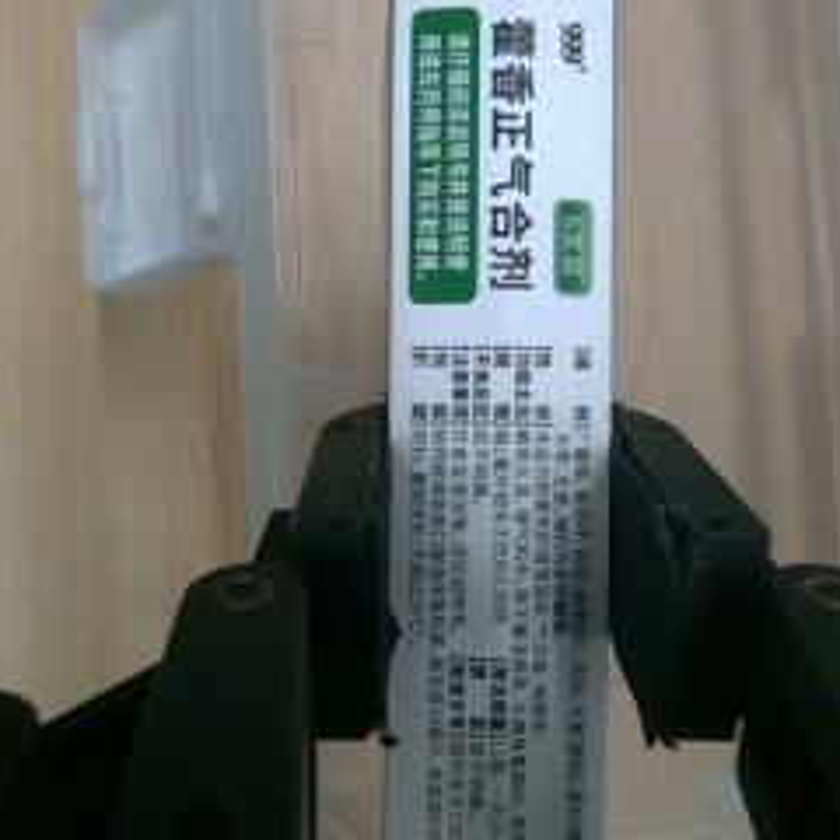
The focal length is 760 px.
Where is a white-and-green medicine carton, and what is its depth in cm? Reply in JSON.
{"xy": [502, 61], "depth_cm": 9.5}
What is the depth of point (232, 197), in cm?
14.5
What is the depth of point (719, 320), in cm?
25.7
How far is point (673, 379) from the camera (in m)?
0.254
